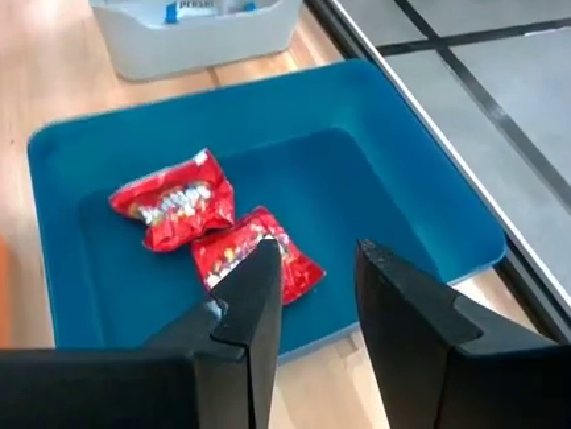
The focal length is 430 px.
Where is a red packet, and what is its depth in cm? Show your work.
Location: (178, 198)
Endpoints: (143, 220), (229, 182)
Apparent size = sqrt((229 - 143)^2 + (220 - 182)^2) = 94 px
Real size: about 6.8 cm
Distance from the camera = focal length * real size / apparent size = 430 * 6.8 / 94 = 31.1 cm
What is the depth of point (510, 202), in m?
1.433
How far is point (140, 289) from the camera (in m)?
0.284
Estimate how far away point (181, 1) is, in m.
0.456
